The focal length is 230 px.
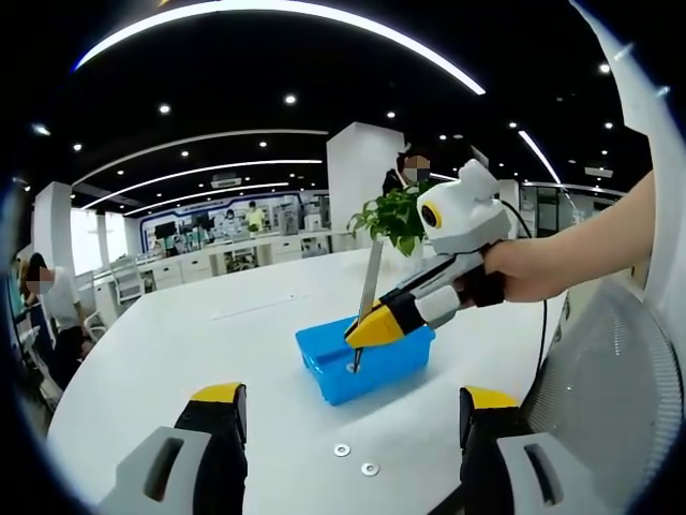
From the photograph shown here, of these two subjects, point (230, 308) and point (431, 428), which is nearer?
point (431, 428)

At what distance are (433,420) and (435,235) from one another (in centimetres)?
19.5

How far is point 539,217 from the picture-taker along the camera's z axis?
172.95 inches

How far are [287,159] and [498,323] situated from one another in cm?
503.6

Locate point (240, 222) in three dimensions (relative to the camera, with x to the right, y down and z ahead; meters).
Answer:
(-2.778, -1.343, 4.732)

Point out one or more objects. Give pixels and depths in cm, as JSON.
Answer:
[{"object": "tweezers", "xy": [369, 280], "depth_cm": 19.1}, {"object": "container", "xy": [387, 363], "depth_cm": 25.5}]

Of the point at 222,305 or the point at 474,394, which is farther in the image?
the point at 222,305

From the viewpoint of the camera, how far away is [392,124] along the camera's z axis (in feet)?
10.055

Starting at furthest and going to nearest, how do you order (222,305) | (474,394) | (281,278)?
(281,278), (222,305), (474,394)

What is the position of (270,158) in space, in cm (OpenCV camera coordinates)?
(-187.3, -260.1, 410.1)

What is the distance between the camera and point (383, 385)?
0.264 meters

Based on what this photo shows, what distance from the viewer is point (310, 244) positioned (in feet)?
13.654

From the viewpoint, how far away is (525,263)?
0.499 ft

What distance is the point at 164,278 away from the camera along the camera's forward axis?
73.73 inches

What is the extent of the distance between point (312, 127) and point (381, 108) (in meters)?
1.185

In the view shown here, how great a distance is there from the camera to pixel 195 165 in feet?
10.988

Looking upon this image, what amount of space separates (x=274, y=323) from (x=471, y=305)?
396 mm

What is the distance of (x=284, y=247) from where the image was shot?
271.7cm
